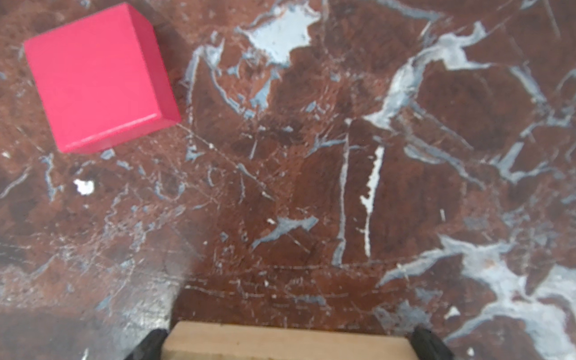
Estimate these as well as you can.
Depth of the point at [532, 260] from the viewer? about 3.8 inches
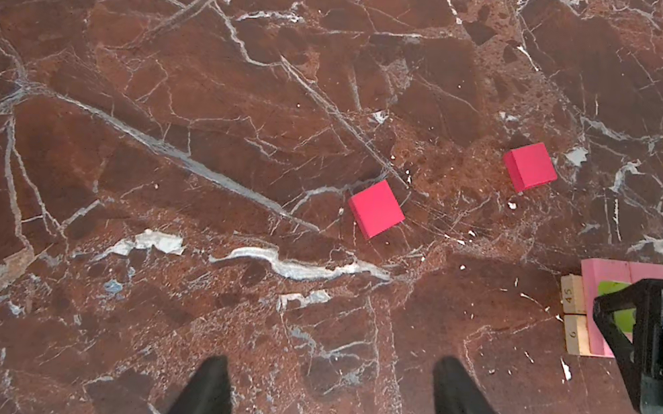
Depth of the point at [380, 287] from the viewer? about 13.1 inches
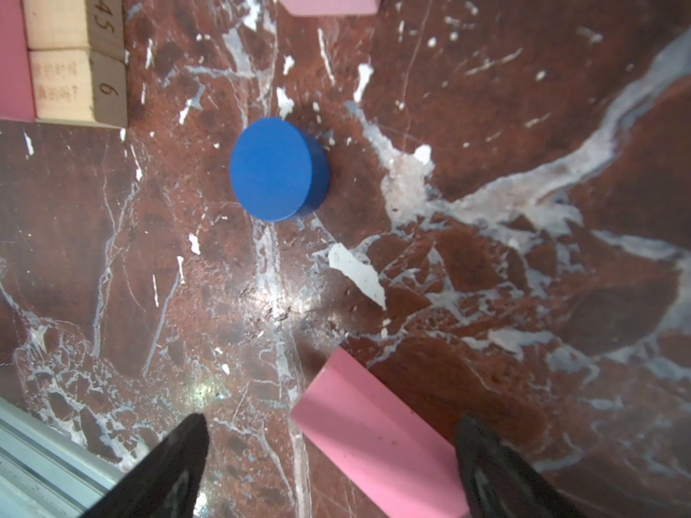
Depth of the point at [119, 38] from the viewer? about 4.5 inches
